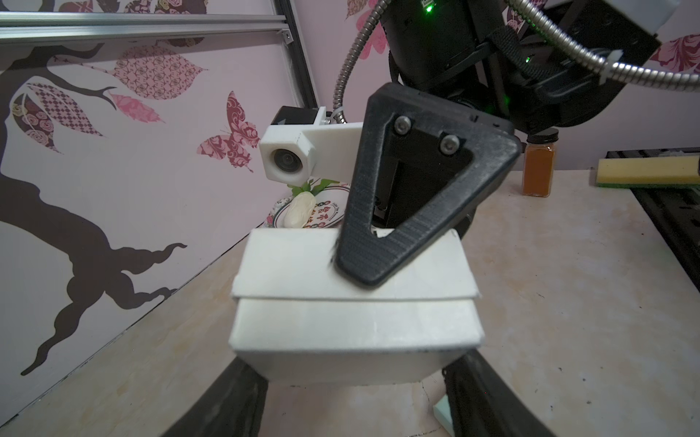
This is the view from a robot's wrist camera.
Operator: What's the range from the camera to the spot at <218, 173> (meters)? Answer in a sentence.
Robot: The depth of the spot at <218, 173> is 0.556 m.
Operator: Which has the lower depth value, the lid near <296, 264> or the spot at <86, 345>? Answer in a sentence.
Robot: Looking at the lid near <296, 264> and the spot at <86, 345>, what sits nearer the lens is the lid near <296, 264>.
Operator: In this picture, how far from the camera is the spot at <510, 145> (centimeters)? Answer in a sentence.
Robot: The estimated depth of the spot at <510, 145> from the camera is 9.0 cm.
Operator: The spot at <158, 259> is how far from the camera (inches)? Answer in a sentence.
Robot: From the lens, the spot at <158, 259> is about 18.5 in away.
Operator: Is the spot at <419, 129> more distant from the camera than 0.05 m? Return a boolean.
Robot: true
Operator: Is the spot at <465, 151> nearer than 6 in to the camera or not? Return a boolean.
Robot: true
